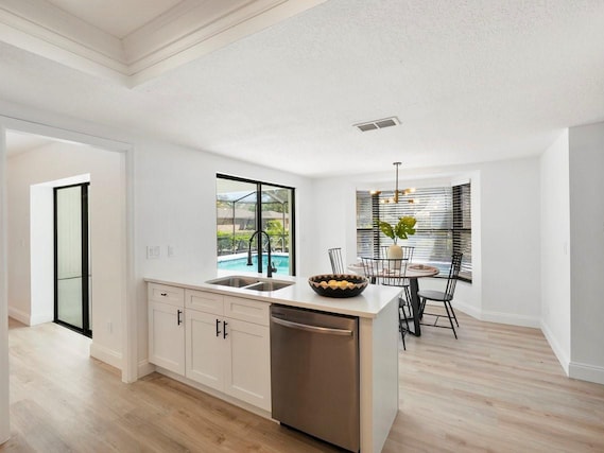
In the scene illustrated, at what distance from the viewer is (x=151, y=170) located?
3.03 meters

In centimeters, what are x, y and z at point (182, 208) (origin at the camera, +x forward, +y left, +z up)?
(331, 129, 20)

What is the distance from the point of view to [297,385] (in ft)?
6.44

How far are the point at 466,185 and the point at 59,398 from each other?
5.53 m

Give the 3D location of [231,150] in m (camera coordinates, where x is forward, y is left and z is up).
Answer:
(3.53, 0.81, 0.89)

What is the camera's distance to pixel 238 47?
1.51 metres

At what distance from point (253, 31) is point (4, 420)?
2.90 meters

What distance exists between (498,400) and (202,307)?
2.49 metres

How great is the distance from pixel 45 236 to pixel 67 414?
316 centimetres

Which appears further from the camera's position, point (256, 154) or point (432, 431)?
point (256, 154)

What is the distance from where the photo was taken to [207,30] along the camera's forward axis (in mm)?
1522

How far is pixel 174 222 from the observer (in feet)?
10.6

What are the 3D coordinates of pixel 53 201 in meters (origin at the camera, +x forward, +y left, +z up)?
(4.58, 3.64, 0.37)

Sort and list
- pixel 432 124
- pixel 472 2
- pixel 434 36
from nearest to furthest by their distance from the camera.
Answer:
pixel 472 2
pixel 434 36
pixel 432 124

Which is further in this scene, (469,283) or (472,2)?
(469,283)

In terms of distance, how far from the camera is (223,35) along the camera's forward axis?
1484mm

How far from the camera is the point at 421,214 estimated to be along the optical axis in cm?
534

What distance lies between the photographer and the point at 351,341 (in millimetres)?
1754

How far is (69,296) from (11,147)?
2.12 m

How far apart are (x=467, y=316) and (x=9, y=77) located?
5.44 m

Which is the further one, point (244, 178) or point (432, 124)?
point (244, 178)

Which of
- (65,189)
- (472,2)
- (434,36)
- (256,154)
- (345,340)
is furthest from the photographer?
(65,189)

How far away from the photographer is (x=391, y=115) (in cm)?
243
